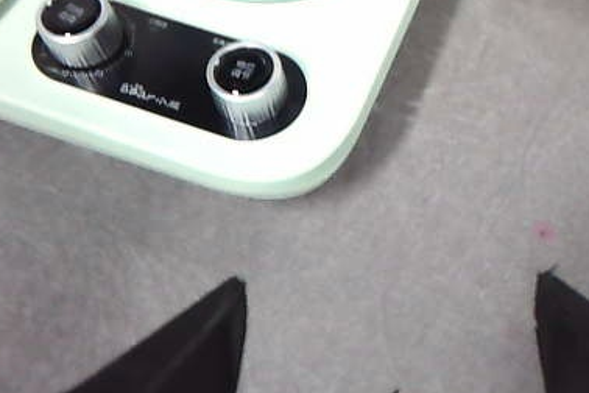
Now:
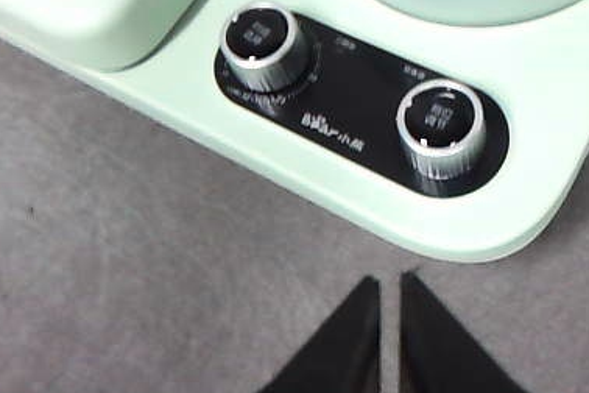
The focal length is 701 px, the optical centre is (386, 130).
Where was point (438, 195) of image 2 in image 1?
[250, 138]
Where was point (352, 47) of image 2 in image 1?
[165, 26]
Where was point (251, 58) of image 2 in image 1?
[67, 34]
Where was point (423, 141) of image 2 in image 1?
[232, 91]
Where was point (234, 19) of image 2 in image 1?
[48, 3]
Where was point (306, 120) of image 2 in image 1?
[124, 89]
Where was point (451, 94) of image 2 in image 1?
[252, 51]
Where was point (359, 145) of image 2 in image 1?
[175, 105]
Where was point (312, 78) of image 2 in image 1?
[127, 54]
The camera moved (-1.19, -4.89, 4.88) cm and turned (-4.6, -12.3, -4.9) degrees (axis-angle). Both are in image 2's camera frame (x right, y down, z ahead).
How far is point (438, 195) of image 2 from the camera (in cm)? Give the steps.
Same point in image 1: (250, 138)
Lens distortion: small
With the camera's turn undone = (250, 138) rotated by (4.6, 12.3, 4.9) degrees = (404, 77)
Shift in y = 77 - 195 = -118 px
Pixels from centre = 77 - 130 = -53 px
Depth = (focal length × move down - pixels from centre × move ahead) / shift = (701 × (-4.89) - (-53) × 4.88) / (-118) = (-3427.89 - (-258.64)) / (-118) = -3169.25 / (-118) = 26.9 cm
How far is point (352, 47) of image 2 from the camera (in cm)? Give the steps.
Same point in image 1: (165, 26)
Lens distortion: small
With the camera's turn undone = (165, 26) rotated by (4.6, 12.3, 4.9) degrees = (332, -39)
Shift in y = -39 - 47 = -86 px
Pixels from centre = -39 - 130 = -169 px
Depth = (focal length × move down - pixels from centre × move ahead) / shift = (701 × (-4.89) - (-169) × 4.88) / (-86) = (-3427.89 - (-824.72)) / (-86) = -2603.17 / (-86) = 30.3 cm
